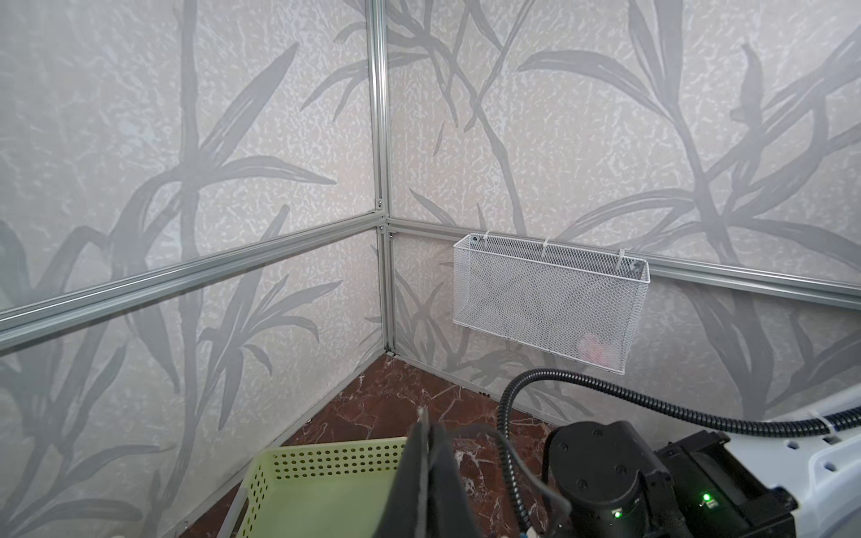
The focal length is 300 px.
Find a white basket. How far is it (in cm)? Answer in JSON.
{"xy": [557, 297], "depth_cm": 58.5}
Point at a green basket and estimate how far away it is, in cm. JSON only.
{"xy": [315, 488], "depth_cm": 54.3}
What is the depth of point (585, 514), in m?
0.20
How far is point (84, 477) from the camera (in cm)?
40.5
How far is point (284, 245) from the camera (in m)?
0.56
